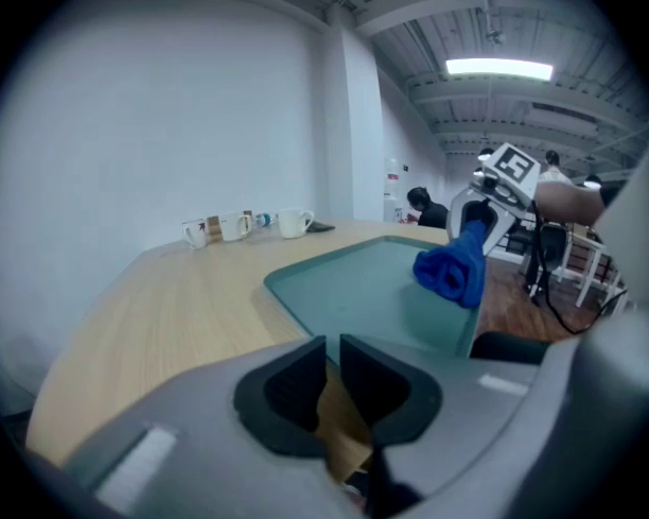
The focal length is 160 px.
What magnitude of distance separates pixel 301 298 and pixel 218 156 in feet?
3.169

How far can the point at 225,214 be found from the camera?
49.0cm

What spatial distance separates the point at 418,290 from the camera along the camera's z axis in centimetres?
18.7

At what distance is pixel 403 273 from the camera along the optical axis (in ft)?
0.756

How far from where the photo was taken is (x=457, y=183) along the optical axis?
3798 millimetres

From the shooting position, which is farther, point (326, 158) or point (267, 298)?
point (326, 158)

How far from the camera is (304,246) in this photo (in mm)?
402

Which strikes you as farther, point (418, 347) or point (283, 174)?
point (283, 174)

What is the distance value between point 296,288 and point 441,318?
18.1 cm

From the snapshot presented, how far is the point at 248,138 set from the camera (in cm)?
76.0

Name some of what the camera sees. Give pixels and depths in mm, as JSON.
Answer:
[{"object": "cloth", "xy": [452, 270], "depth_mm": 149}]

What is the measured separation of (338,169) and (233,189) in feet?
2.511

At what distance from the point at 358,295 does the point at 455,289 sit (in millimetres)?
116

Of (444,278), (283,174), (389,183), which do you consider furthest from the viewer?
(389,183)

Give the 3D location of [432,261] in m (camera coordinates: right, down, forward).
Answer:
(0.134, 0.003, 0.178)

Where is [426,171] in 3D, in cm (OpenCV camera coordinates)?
(221.8, -190.7, 285.7)

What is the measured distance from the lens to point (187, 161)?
0.595 meters

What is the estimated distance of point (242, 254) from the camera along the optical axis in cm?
37.3
